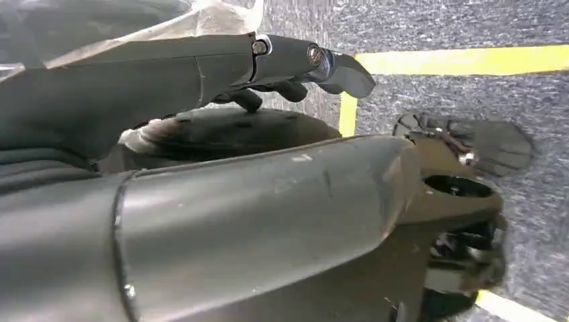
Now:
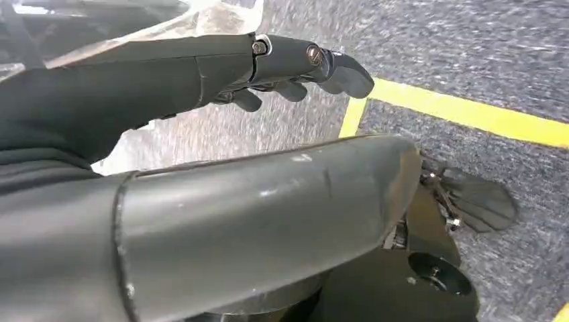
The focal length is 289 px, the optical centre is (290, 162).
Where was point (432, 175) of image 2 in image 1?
[439, 130]
